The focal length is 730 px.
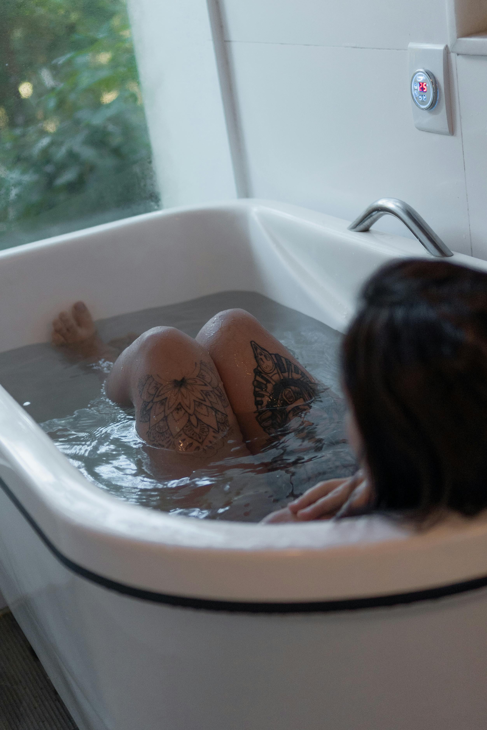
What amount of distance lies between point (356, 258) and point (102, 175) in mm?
1155

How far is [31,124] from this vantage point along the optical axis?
223 centimetres

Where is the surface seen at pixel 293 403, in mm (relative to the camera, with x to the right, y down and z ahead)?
(89, 69, 1294)

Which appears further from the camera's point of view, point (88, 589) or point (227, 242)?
point (227, 242)

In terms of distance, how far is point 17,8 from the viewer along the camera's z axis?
2.13m

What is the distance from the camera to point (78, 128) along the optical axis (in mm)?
2307

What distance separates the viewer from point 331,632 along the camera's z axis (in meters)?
0.68

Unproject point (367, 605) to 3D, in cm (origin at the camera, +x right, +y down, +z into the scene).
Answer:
(11, 22, 65)

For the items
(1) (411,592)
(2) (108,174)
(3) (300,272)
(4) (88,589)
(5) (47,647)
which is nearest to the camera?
(1) (411,592)

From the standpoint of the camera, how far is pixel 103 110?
7.65 feet

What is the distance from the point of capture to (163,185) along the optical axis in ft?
8.24

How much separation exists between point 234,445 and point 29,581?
0.39 meters

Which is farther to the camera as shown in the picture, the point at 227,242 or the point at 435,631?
the point at 227,242

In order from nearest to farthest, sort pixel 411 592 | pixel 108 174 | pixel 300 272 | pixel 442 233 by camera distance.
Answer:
1. pixel 411 592
2. pixel 442 233
3. pixel 300 272
4. pixel 108 174

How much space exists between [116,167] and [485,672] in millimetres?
2056

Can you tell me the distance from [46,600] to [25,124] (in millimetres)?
1689

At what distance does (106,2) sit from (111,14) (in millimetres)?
37

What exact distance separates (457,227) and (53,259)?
1.04m

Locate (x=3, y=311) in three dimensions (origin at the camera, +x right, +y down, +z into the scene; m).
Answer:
(-0.62, -0.14, 1.86)

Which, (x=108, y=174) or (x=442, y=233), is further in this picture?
(x=108, y=174)

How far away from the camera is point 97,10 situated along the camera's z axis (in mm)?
2244

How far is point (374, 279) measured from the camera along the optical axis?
0.66 m

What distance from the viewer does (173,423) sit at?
1223 millimetres
